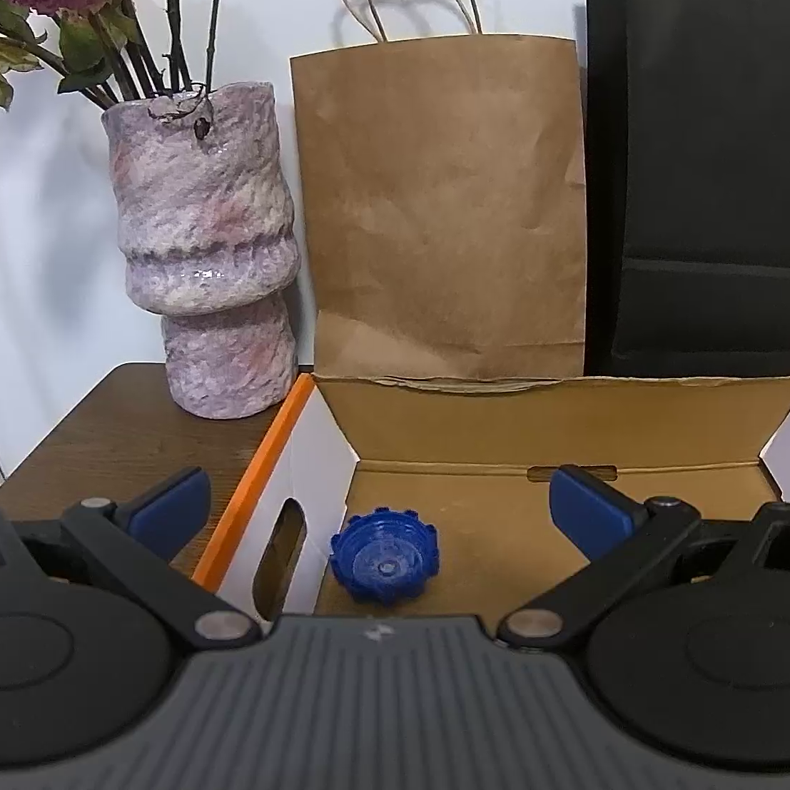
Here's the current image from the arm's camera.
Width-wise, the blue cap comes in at 0.05 metres.
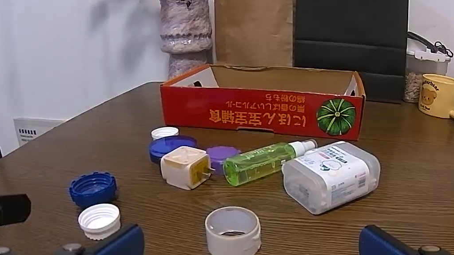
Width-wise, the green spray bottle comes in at 0.03 metres.
